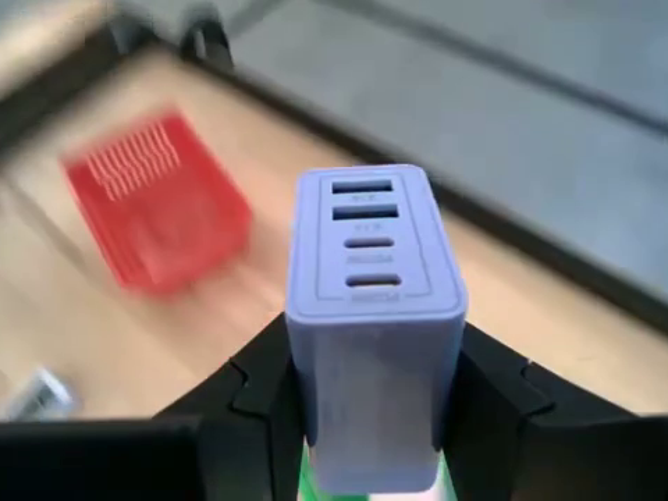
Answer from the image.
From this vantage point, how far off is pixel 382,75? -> 174.7 centimetres
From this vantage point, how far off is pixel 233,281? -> 39.1 centimetres
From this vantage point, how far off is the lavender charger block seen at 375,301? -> 7.0 centimetres
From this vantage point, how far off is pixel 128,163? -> 41.8 centimetres
